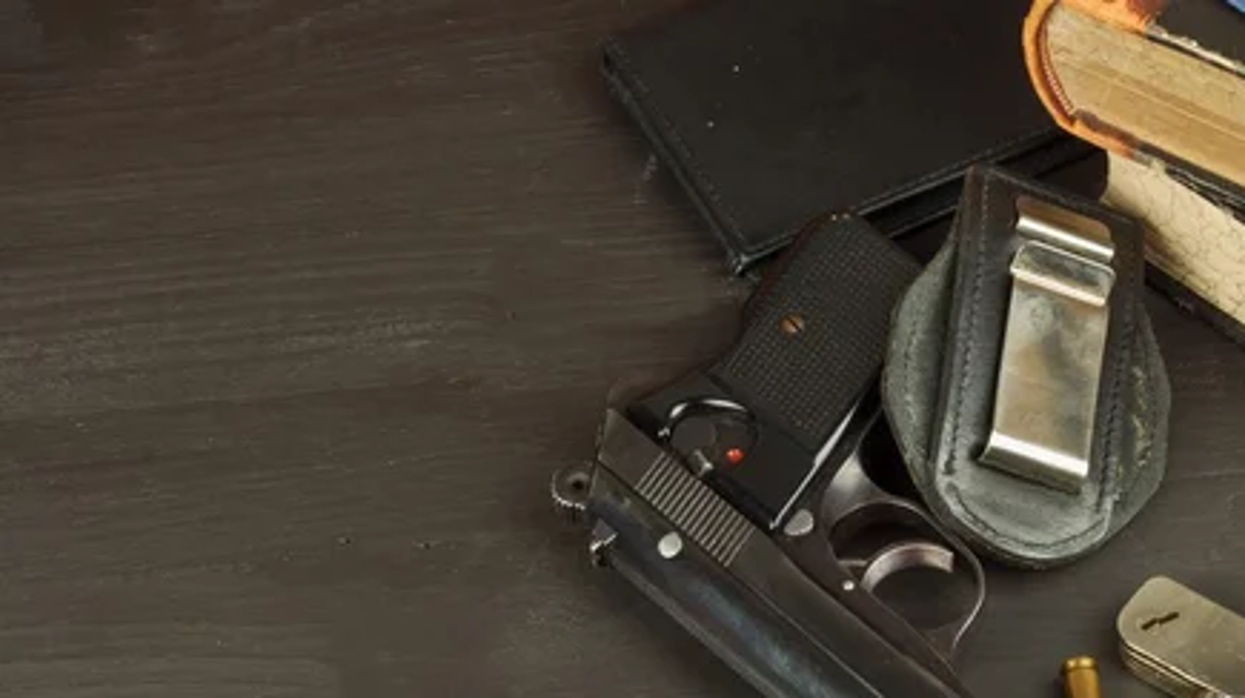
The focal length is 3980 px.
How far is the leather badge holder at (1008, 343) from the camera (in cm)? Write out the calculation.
Opposite edges: (1028, 180), (1028, 568)
Physical size ≈ 9.8 cm
Size in the image = 568 - 180 = 388 px
Depth = focal length · physical size / size in the image = 3980 · 9.8 / 388 = 100.5 cm
